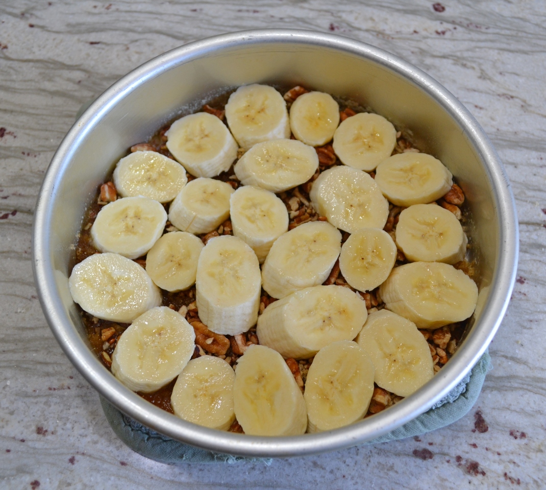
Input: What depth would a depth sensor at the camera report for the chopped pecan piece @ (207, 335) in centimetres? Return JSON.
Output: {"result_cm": 34.1}
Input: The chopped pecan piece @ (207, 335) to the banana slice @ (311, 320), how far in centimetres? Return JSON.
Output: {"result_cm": 4.7}
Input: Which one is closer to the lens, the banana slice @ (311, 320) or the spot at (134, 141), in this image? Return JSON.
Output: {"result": "banana slice @ (311, 320)"}
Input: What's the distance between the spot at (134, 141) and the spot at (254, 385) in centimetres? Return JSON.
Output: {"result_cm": 14.5}
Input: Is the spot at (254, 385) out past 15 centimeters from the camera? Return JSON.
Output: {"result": true}
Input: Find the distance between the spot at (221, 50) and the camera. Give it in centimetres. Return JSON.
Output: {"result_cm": 36.6}
